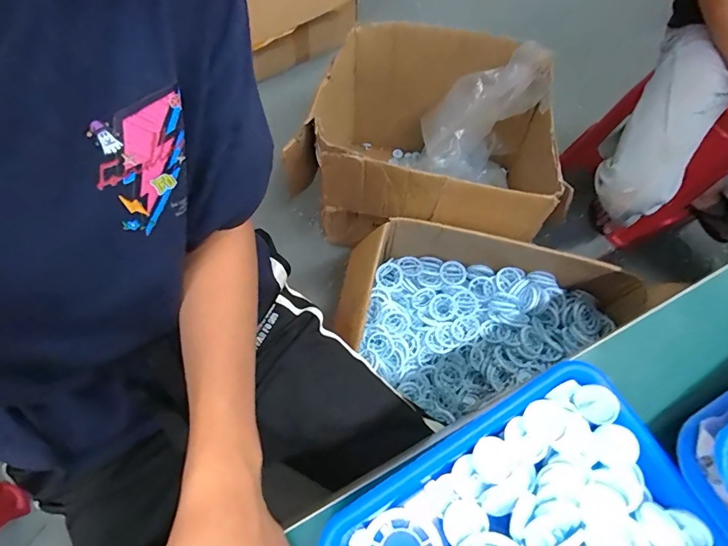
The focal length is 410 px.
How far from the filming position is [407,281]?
2.920 feet

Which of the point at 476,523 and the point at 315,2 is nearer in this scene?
the point at 476,523

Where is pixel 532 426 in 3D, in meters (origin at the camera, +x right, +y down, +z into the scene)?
(0.127, 0.116, 0.308)

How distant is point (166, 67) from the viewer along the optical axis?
0.776 ft

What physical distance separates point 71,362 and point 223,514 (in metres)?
0.18

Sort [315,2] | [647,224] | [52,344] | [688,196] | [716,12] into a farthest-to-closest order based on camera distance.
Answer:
[315,2] → [647,224] → [688,196] → [716,12] → [52,344]

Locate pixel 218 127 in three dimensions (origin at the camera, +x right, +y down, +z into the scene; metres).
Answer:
(-0.102, -0.102, 0.289)

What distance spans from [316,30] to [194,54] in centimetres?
123.8

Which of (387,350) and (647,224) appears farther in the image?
(647,224)

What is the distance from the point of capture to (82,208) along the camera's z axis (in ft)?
0.87

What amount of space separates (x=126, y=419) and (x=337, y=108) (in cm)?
92.4

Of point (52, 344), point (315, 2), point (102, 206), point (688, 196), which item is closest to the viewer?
point (102, 206)

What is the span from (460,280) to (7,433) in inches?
29.86

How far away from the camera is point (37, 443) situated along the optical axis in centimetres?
42.1

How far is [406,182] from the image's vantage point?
0.81m

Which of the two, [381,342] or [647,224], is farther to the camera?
[647,224]

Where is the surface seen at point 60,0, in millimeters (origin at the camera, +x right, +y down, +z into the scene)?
(-138, -124, 188)

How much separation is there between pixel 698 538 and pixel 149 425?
20.09 inches

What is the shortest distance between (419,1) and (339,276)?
1211 mm

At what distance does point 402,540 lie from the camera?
296 millimetres

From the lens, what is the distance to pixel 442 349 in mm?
820

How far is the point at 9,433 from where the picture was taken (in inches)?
16.49

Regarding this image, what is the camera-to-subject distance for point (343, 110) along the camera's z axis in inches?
44.40
